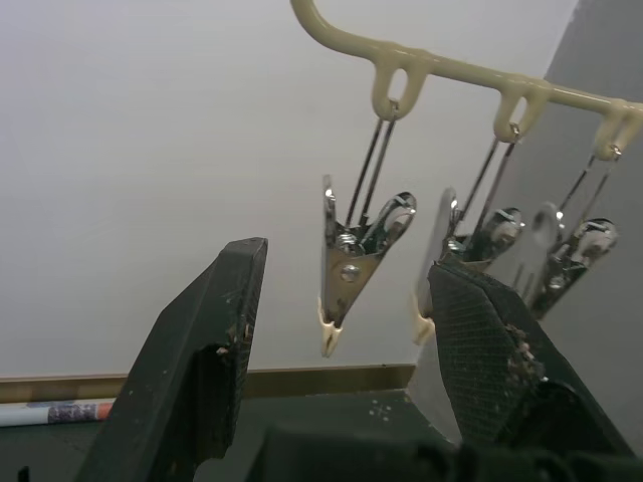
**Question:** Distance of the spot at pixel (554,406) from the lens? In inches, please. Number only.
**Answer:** 2.4

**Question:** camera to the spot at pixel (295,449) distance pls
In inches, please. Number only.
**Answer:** 1.7

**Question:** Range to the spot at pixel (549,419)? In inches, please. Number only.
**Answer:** 2.4

